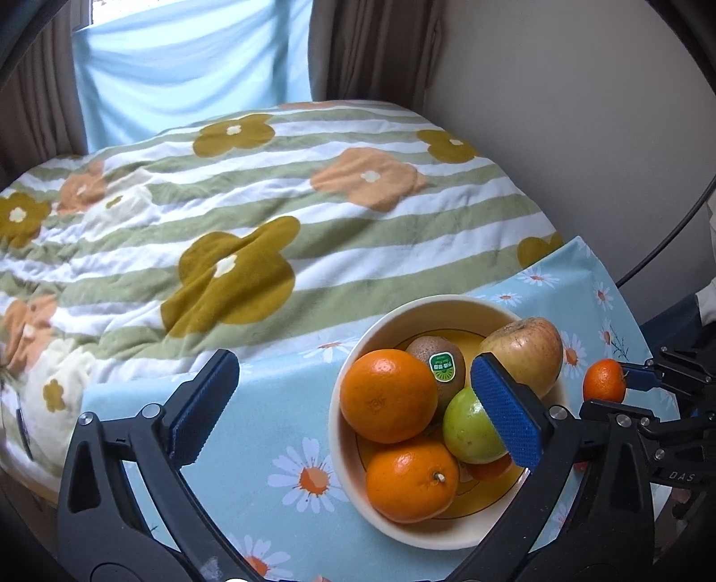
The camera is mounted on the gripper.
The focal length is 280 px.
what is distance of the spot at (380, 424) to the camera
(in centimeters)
13.2 cm or so.
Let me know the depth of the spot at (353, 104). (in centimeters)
It's 94.5 cm away.
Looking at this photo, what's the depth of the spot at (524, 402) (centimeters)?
About 7.1 cm.
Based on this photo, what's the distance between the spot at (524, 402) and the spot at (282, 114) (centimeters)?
That's roughly 97.1 cm.
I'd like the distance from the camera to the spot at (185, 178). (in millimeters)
The spot at (185, 178) sits about 587 mm away.
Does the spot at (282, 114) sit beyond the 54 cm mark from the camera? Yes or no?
Yes
